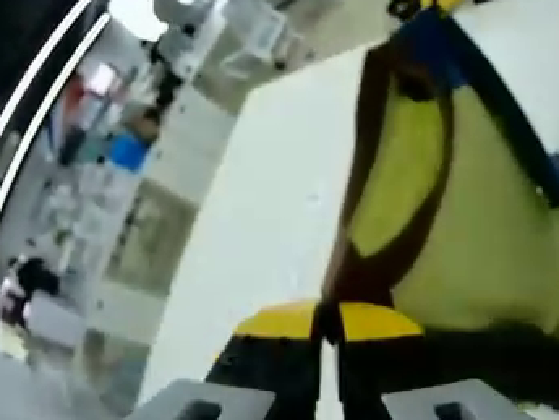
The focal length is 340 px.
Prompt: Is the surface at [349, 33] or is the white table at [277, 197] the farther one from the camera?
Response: Farther: the surface at [349, 33]

